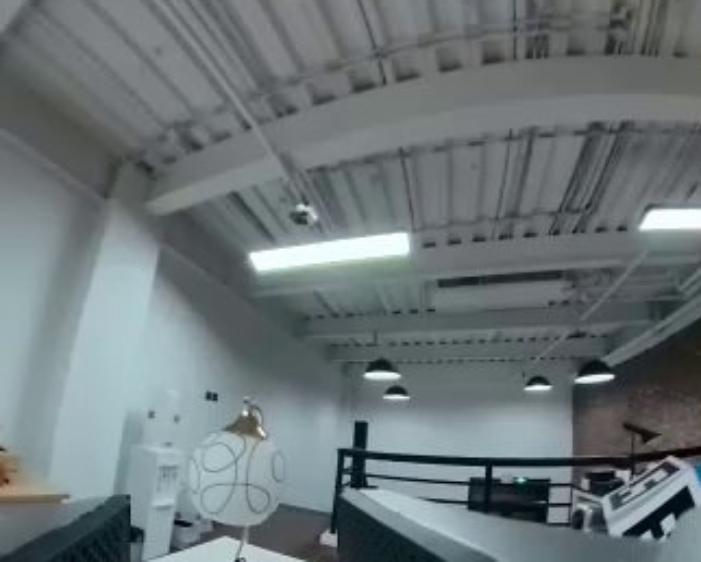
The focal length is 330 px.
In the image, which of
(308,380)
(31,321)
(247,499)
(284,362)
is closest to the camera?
(247,499)

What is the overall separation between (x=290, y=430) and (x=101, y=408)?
431.3cm

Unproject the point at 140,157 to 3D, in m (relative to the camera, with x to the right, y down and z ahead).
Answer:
(-1.617, -1.077, 2.261)

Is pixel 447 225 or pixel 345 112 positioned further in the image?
pixel 447 225

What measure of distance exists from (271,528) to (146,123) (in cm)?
447.5

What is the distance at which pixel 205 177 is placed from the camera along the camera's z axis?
2.120 metres

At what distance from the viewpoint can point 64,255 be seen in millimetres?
1743

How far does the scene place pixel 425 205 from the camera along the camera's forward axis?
10.297 feet

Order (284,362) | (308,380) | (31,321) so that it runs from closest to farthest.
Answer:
(31,321)
(284,362)
(308,380)

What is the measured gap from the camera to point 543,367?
6.155m

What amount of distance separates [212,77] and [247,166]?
0.612m

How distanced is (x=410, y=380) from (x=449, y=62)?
18.280 feet

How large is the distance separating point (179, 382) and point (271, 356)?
7.041 feet

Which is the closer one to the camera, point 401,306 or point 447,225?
point 447,225

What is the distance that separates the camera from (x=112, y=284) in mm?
1925

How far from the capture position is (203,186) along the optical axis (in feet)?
7.111

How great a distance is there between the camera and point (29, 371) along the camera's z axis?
1370 millimetres

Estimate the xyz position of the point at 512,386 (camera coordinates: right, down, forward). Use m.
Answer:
(3.102, 1.842, 6.062)

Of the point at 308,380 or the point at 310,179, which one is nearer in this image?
the point at 310,179

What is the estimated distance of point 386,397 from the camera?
20.677 ft

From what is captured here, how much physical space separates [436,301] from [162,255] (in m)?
3.375

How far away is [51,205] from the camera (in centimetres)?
166.2

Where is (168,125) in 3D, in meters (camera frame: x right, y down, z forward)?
(-1.223, -1.187, 2.059)
